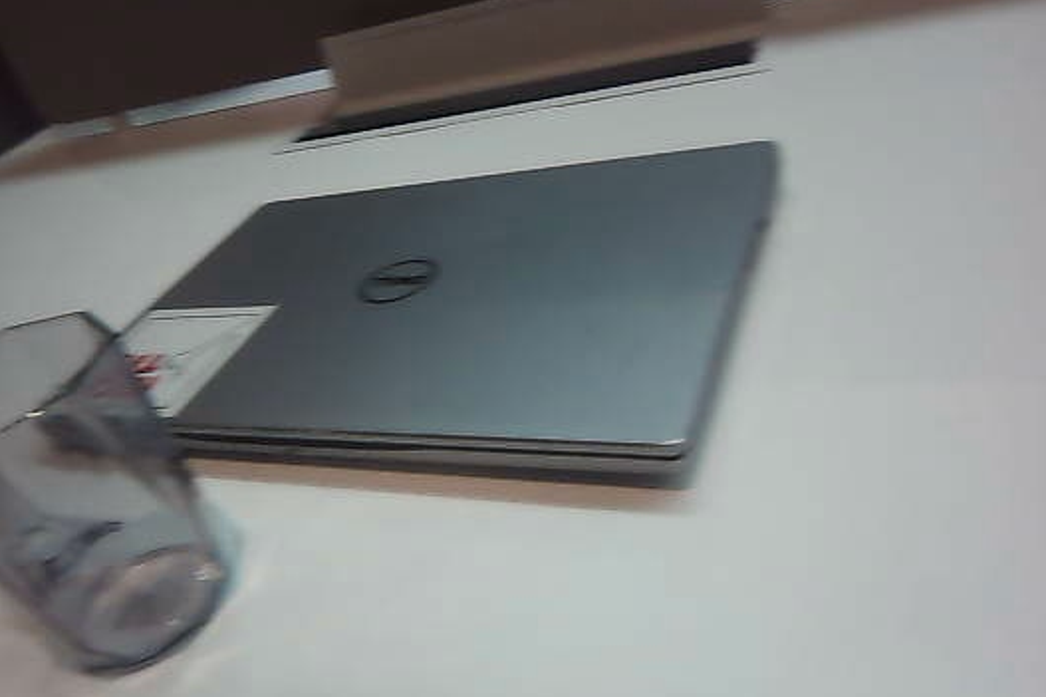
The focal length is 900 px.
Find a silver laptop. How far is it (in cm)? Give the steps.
Position in the image: (523, 322)
Opposite edges: (216, 374), (736, 309)
Size in the image = sqrt((736 - 216)^2 + (374 - 309)^2) = 524 px
Actual size ≈ 22.9 cm
Depth = focal length * actual size / size in the image = 900 * 22.9 / 524 = 39.3 cm
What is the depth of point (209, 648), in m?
0.31
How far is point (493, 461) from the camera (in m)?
0.32
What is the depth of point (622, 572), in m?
0.28
